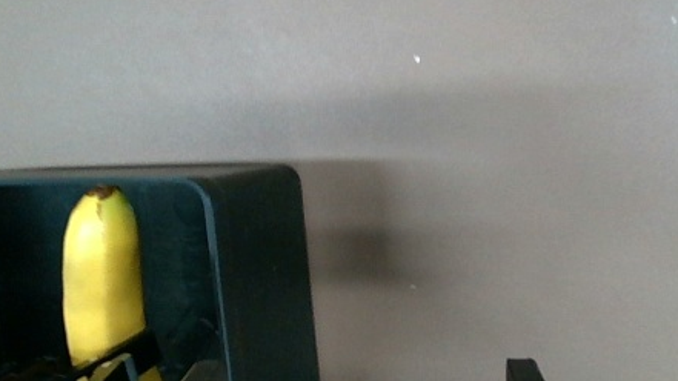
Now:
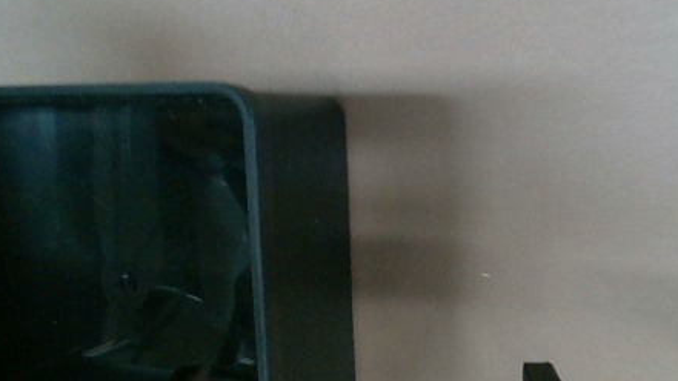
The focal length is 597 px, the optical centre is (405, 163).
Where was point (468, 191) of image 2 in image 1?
[392, 220]
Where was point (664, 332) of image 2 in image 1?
[552, 324]
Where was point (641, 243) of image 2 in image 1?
[527, 254]
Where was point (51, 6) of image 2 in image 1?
[60, 90]
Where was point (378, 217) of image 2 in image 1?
[327, 245]
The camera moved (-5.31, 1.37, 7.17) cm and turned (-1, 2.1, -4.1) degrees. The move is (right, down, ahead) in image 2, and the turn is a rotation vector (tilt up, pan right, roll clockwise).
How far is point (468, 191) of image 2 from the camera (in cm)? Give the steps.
Match in image 1: (392, 220)
Lens distortion: small
Corrected for the turn = (392, 220) rotated by (1, -2.1, 4.1) degrees = (366, 208)
Disparity in x = 366 − 468 = -102 px
Pixels from centre = 366 − 405 = -39 px
Depth = (focal length × move right − pixels from centre × move ahead) / disparity = (597 × (-5.31) − (-39) × 7.17) / (-102) = (-3170.07 − (-279.63)) / (-102) = -2890.44 / (-102) = 28.3 cm
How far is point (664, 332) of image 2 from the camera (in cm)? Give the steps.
Match in image 1: (552, 324)
Lens distortion: small
Corrected for the turn = (552, 324) rotated by (1, -2.1, 4.1) degrees = (517, 321)
Disparity in x = 517 − 664 = -147 px
Pixels from centre = 517 − 405 = 112 px
Depth = (focal length × move right − pixels from centre × move ahead) / disparity = (597 × (-5.31) − 112 × 7.17) / (-147) = (-3170.07 − 803.04) / (-147) = -3973.11 / (-147) = 27.0 cm
